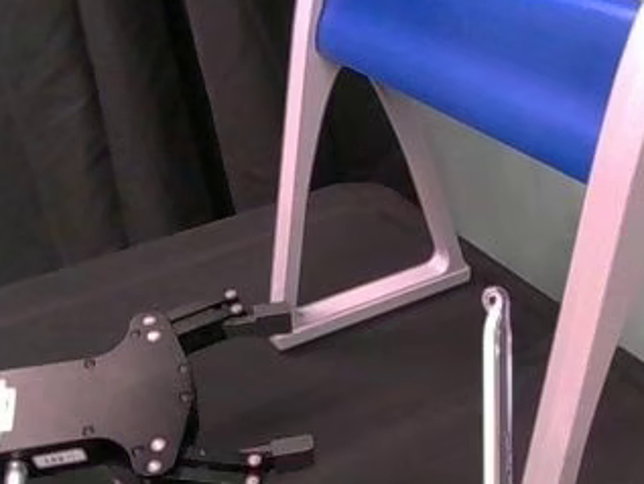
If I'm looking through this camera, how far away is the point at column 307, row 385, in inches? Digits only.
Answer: 21.6
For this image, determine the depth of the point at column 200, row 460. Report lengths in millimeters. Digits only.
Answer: 354
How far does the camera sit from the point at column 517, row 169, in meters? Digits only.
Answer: 1.070
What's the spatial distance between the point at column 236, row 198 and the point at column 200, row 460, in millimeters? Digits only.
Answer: 615
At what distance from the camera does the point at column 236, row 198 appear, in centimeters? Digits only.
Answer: 95.1
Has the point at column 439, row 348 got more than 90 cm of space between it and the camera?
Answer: no
